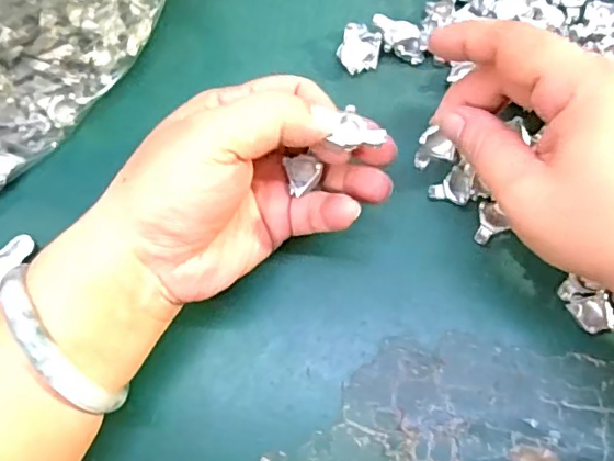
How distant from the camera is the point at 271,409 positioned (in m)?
0.275

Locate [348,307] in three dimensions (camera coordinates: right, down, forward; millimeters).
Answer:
(20, 36, 287)

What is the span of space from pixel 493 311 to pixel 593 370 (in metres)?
0.050

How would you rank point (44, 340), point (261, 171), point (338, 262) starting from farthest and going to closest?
1. point (338, 262)
2. point (261, 171)
3. point (44, 340)

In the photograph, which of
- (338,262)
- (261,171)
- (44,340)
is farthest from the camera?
(338,262)

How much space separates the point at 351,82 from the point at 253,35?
0.061 m

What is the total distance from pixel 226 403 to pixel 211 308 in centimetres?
4.4

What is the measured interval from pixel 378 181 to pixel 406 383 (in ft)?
0.307

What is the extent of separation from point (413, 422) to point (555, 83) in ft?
0.497

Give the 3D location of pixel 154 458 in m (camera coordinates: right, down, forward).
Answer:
(-0.066, 0.099, 0.272)

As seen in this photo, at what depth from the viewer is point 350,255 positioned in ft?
0.965

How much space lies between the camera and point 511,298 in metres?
0.284

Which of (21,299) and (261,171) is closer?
(21,299)

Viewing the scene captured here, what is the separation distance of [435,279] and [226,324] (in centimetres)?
10.0

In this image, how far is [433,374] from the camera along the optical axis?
274 mm

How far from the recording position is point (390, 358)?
27.8cm

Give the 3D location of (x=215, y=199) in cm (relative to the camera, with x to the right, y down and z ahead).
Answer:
(-3.2, -1.1, 22.1)

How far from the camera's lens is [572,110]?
0.204 meters

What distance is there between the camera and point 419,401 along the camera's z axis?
27.1 cm

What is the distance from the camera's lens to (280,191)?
26.4cm

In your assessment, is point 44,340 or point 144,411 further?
point 144,411

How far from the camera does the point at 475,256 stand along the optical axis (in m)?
0.287

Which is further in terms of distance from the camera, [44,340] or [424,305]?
[424,305]
